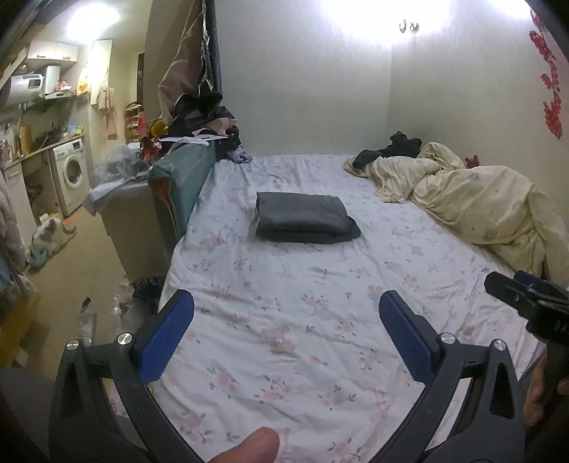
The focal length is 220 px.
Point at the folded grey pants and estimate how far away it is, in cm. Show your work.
Location: (304, 217)
Endpoints: (255, 215), (355, 221)
Size in pixels = sqrt((355 - 255)^2 + (221 - 215)^2) = 100 px
Physical size: about 29.3 cm
Distance = focal length * physical size / size in pixels = 220 * 29.3 / 100 = 64.5 cm
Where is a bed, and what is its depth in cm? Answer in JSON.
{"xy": [320, 321], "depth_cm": 36.7}
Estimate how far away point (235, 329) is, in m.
0.320
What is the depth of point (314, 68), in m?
1.330
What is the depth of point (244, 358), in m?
0.283
